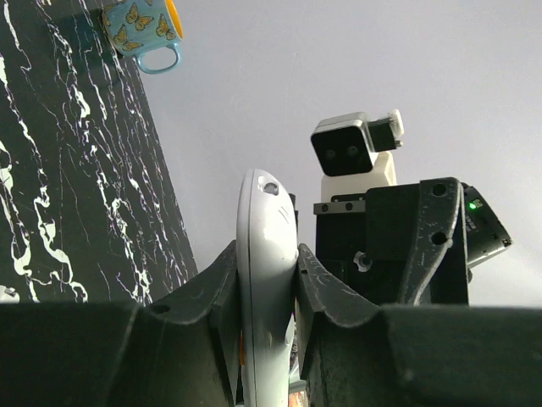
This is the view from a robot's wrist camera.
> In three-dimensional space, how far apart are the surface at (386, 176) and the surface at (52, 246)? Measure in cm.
31.2 cm
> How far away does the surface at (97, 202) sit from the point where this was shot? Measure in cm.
41.2 cm
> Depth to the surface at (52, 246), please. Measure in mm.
317 mm
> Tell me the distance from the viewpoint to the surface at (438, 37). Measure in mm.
718 mm
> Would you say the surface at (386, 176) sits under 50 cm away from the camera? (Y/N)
Y
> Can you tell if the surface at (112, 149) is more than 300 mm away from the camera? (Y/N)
Y
